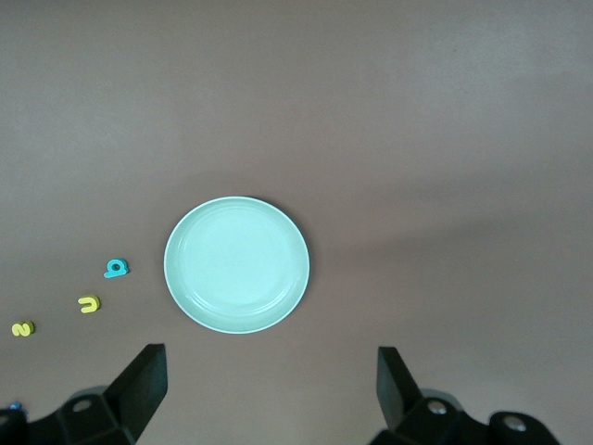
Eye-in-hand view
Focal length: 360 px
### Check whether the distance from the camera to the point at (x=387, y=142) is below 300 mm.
no

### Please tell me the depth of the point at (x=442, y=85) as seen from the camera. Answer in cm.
Looks like 47.8 cm.

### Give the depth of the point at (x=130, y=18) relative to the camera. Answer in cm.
The camera is 44.1 cm from the point at (x=130, y=18).

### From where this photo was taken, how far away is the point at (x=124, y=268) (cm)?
Roughly 50.3 cm from the viewpoint.

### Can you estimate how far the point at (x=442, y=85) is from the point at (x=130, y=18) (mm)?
410 mm

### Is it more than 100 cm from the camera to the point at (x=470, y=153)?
no

